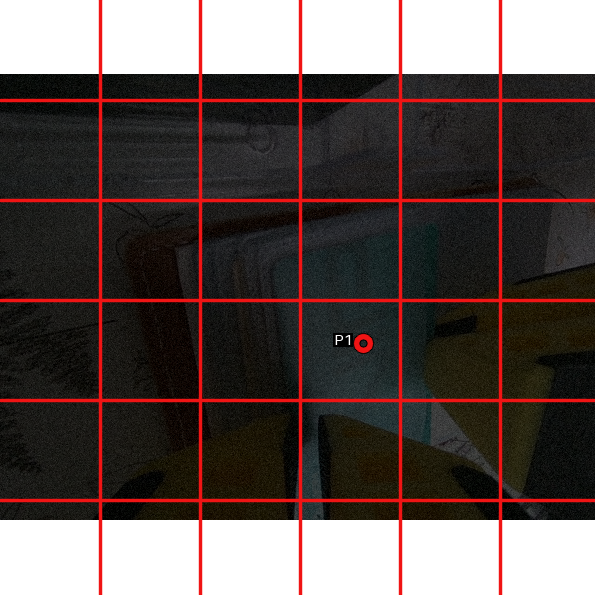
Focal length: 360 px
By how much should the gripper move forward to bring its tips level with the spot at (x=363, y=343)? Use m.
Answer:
0.015 m
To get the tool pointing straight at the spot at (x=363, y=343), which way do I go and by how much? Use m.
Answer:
right: 0.015 m, up: 0.017 m
